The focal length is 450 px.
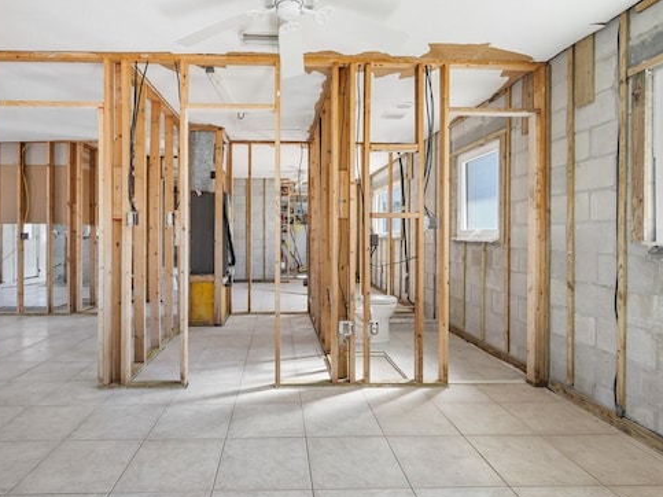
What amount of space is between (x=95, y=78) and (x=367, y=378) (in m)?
3.35

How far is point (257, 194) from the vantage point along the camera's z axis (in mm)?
11152

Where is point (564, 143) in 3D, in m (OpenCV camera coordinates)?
(1.65, -0.75, 3.37)

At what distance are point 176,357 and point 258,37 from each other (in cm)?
286

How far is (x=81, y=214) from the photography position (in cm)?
628

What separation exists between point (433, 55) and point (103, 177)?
2.58 meters

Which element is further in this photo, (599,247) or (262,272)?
(262,272)

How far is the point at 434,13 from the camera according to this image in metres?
2.75

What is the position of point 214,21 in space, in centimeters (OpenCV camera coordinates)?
(-74, -142, 278)

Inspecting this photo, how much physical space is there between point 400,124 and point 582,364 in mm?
3386

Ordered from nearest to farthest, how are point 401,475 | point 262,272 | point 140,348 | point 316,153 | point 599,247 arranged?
point 401,475 → point 599,247 → point 140,348 → point 316,153 → point 262,272

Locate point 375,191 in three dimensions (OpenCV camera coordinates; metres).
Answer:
(0.90, -1.20, 9.60)

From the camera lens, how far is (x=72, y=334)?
4.94 metres

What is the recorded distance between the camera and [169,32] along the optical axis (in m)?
2.88

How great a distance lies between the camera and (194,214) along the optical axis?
5592mm

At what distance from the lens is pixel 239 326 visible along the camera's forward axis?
5.61 m

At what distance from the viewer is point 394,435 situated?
257 cm

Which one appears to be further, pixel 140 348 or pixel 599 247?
pixel 140 348

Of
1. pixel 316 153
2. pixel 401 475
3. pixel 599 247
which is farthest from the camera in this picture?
pixel 316 153

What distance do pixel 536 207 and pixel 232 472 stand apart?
2.85 m

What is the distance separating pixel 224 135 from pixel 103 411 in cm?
400

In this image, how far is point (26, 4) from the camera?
2480mm

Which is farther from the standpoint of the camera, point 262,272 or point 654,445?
point 262,272
